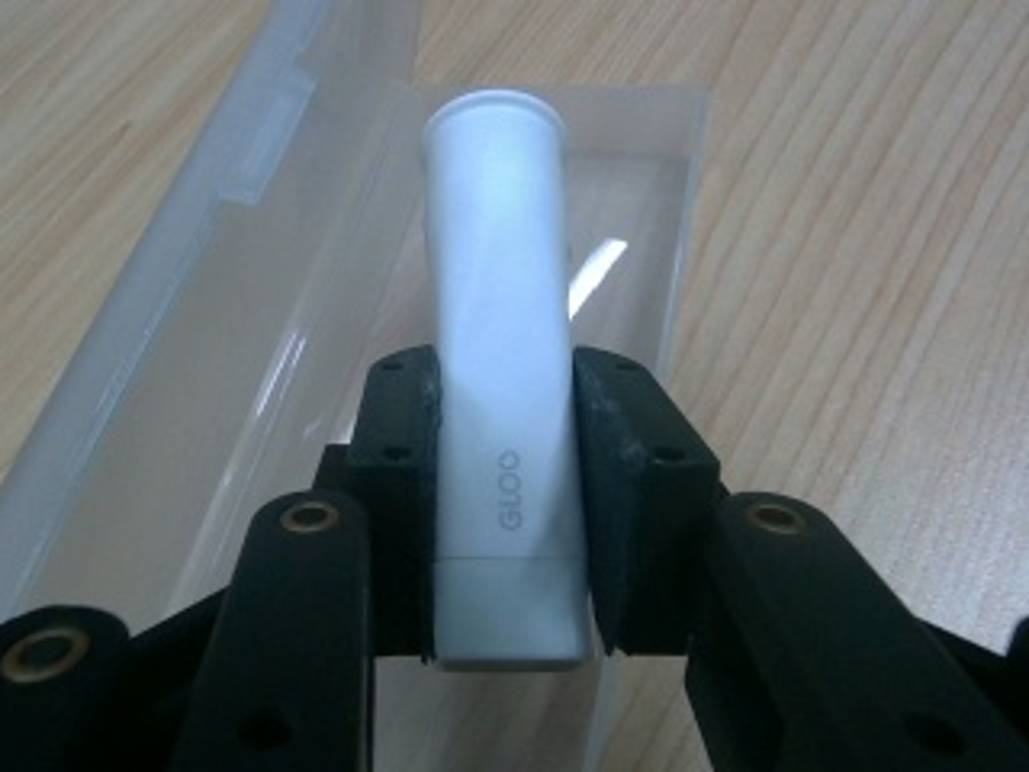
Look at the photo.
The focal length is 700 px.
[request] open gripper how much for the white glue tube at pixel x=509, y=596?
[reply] around 1.8 centimeters
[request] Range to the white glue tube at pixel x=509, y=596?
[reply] around 8.4 centimeters
